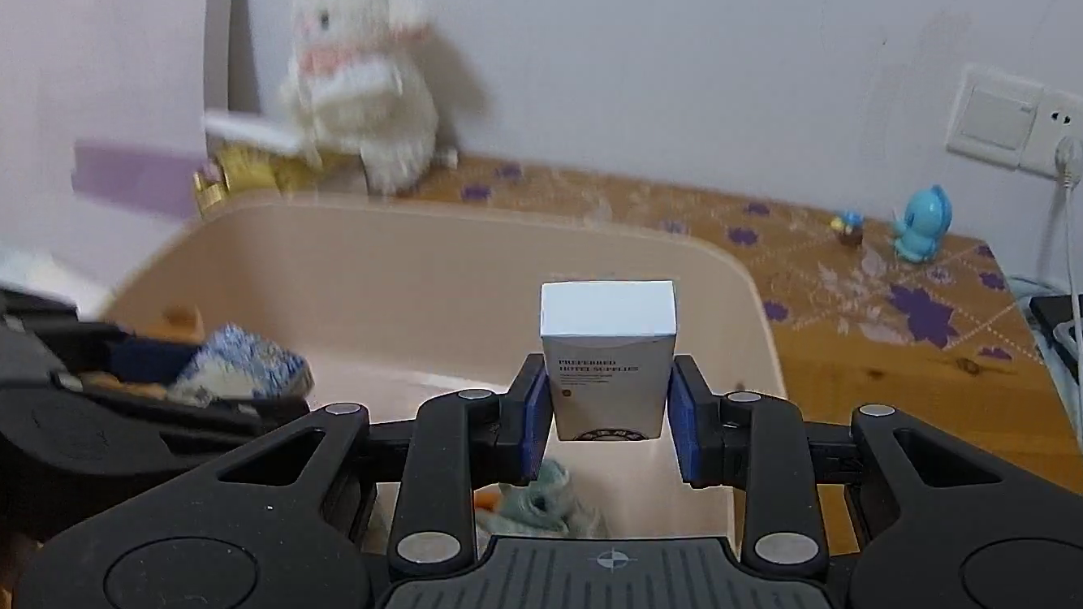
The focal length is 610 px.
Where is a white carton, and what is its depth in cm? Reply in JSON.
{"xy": [608, 334], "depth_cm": 12.3}
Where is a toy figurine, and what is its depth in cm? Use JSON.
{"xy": [847, 223], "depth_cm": 53.7}
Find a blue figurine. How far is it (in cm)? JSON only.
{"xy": [929, 213], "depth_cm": 49.9}
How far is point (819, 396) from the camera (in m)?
0.38
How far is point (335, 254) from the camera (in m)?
0.32
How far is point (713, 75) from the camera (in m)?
0.56
